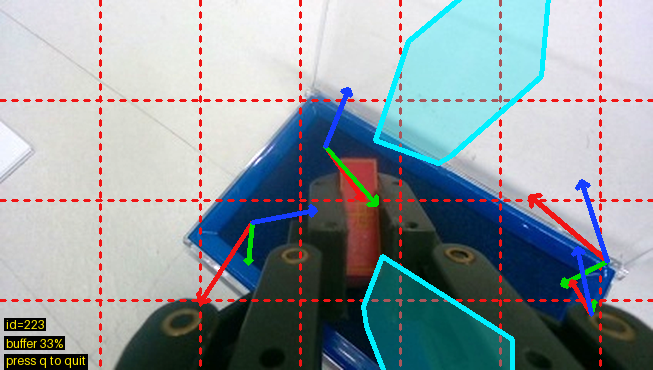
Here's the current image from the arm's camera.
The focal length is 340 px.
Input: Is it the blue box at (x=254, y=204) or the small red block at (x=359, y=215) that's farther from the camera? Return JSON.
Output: {"value": "blue box"}
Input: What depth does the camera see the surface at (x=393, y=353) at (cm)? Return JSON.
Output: {"value_cm": 11.0}
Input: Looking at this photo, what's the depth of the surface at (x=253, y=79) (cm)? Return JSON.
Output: {"value_cm": 17.8}
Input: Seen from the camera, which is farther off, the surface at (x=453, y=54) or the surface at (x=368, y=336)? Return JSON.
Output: {"value": "surface at (x=453, y=54)"}
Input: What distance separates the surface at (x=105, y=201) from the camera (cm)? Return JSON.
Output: {"value_cm": 15.7}
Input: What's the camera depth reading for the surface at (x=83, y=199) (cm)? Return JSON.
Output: {"value_cm": 15.8}
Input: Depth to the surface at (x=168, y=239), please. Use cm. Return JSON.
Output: {"value_cm": 14.7}
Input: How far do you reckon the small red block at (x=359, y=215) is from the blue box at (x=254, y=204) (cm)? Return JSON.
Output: {"value_cm": 5.5}
